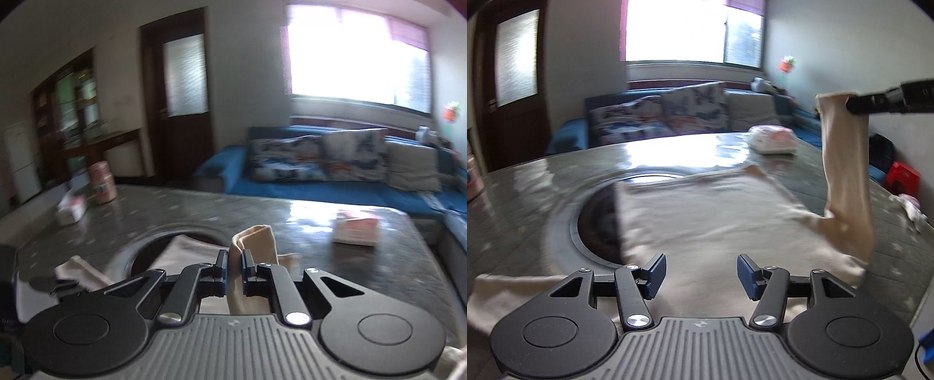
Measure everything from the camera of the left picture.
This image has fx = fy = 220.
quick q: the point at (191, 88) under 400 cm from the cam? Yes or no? Yes
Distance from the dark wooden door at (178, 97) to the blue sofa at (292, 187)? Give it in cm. approx 184.6 cm
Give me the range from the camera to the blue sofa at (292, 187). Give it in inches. 61.4 in or so.
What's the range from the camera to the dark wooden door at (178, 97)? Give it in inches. About 94.5 in from the camera.
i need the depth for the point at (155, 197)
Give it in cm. Around 73.9 cm.
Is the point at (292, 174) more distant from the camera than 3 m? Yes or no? No
